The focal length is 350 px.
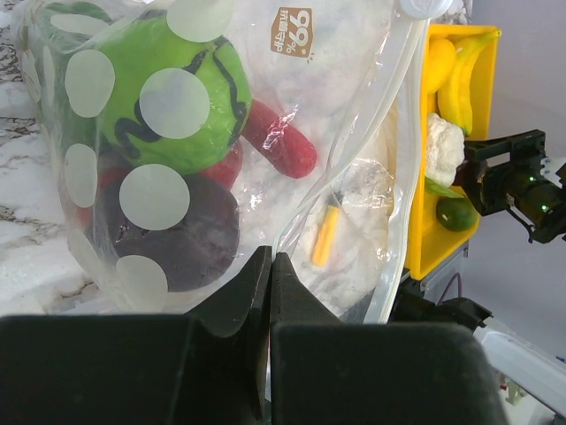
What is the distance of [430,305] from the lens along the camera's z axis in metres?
0.60

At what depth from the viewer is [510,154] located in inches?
20.40

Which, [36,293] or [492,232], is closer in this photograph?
[36,293]

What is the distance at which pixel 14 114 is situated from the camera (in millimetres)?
227

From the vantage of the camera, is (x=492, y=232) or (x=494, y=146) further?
(x=492, y=232)

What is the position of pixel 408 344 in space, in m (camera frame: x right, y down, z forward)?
(0.012, 0.012, 0.033)

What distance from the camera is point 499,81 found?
656 mm

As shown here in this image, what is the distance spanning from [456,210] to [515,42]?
0.32 metres

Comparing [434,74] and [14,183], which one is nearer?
[14,183]

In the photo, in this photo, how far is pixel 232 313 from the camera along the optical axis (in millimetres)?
80

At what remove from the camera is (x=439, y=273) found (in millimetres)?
759

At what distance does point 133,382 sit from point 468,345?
31 millimetres

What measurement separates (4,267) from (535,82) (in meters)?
0.80

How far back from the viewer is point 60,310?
26.8cm

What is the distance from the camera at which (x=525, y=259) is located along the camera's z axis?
74.6 centimetres

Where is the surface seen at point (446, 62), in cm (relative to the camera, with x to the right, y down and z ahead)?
(23.2, -22.2, 49.5)

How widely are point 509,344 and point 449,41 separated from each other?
0.46 metres
